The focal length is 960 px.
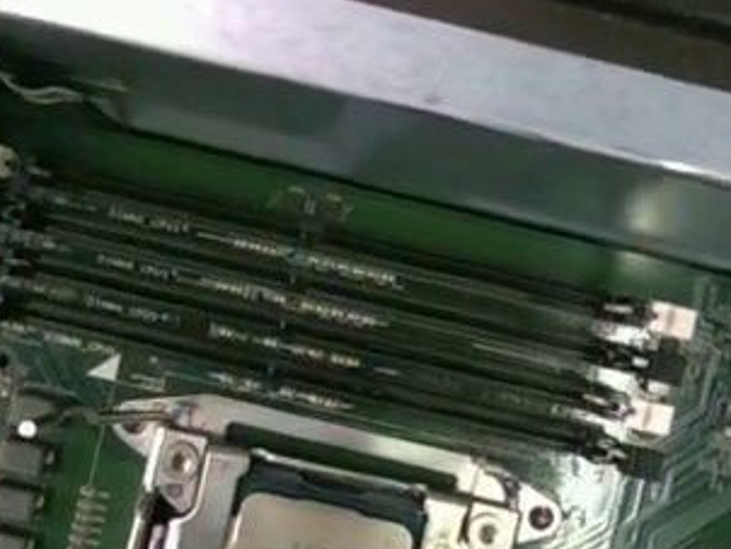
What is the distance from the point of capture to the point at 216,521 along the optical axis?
206mm

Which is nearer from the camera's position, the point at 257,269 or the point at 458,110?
the point at 458,110

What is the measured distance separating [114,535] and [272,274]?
6.9 cm

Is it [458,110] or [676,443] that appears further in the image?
[676,443]

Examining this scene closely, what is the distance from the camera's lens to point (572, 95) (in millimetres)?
68

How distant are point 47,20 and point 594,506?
188mm

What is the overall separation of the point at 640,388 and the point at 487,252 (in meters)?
0.043

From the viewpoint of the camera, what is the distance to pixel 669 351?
0.206 m

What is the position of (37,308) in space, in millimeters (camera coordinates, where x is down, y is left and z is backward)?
(8, 73, -208)

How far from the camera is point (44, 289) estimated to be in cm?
20.8

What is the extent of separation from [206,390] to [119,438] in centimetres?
2.2

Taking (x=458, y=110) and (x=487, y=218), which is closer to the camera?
(x=458, y=110)

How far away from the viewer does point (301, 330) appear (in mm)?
214

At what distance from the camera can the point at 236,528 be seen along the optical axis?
0.682ft

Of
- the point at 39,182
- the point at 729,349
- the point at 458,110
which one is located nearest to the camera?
the point at 458,110

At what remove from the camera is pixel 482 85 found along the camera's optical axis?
6.8 centimetres

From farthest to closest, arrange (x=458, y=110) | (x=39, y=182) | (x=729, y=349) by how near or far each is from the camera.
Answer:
(x=729, y=349) → (x=39, y=182) → (x=458, y=110)

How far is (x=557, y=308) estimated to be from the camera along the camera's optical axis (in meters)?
0.219

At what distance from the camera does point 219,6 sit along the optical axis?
0.066 meters

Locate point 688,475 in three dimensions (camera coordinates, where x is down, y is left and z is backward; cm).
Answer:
(4.5, -7.3, -22.5)

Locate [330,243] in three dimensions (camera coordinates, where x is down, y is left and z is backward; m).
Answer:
(-0.007, 0.008, -0.215)

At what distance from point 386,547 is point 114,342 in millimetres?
74

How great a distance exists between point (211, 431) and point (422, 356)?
0.163 feet
